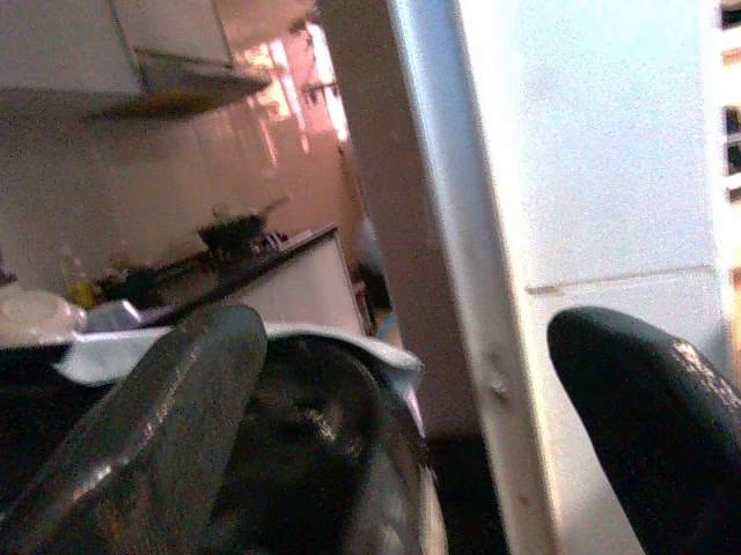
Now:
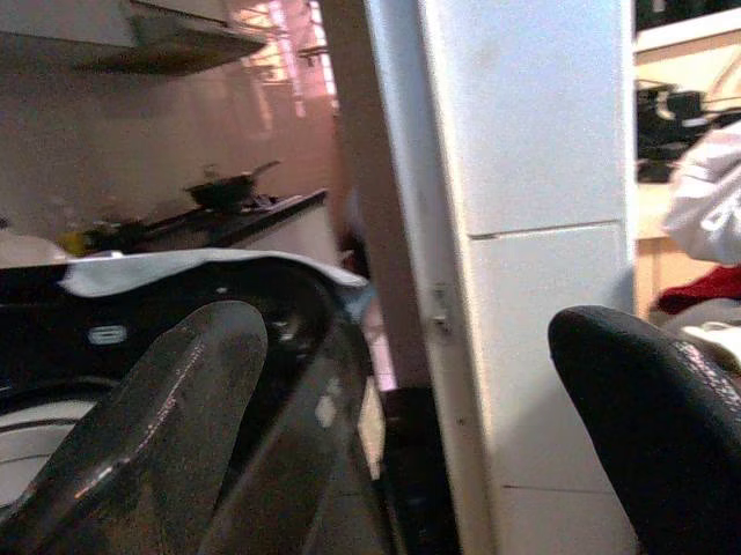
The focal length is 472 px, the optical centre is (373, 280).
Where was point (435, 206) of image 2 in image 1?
[488, 259]
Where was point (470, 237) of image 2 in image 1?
[529, 291]
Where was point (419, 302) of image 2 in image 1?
[471, 366]
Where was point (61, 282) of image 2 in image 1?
[59, 365]
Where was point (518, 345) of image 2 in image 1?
hidden
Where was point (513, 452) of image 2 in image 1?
[586, 535]
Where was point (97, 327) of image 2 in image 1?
hidden
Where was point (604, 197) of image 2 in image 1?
[689, 241]
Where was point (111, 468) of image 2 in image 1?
on the gripper
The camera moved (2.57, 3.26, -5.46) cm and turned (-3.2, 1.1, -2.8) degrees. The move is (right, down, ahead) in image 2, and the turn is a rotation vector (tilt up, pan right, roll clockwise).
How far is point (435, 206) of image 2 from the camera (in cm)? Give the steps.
In image 1: (488, 259)
Lens distortion: small
Corrected for the turn = (488, 259) rotated by (3.2, -1.1, 2.8) degrees = (480, 238)
Disparity in x = 480 - 435 = 45 px
Pixels from centre = 480 - 373 = 107 px
Depth = (focal length * move right - pixels from centre * move ahead) / disparity = (472 * 2.57 - 107 * (-5.46)) / 45 = (1213.04 - (-584.22)) / 45 = 1797.26 / 45 = 39.9 cm
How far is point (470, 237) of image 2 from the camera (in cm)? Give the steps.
In image 1: (529, 291)
Lens distortion: small
Corrected for the turn = (529, 291) rotated by (3.2, -1.1, 2.8) degrees = (519, 272)
Disparity in x = 519 - 470 = 49 px
Pixels from centre = 519 - 373 = 146 px
Depth = (focal length * move right - pixels from centre * move ahead) / disparity = (472 * 2.57 - 146 * (-5.46)) / 49 = (1213.04 - (-797.16)) / 49 = 2010.2 / 49 = 41.0 cm
